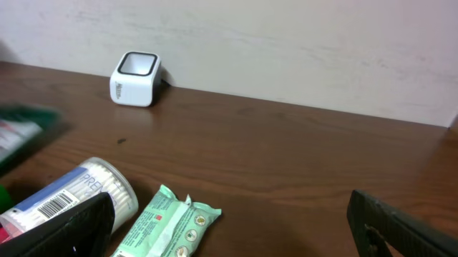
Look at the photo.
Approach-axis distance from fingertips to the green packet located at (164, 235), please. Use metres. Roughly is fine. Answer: ~0.09 metres
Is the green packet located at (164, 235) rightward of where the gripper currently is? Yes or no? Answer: no
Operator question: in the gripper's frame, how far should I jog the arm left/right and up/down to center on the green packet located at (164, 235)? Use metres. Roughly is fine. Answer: left: 0.06 metres / down: 0.12 metres
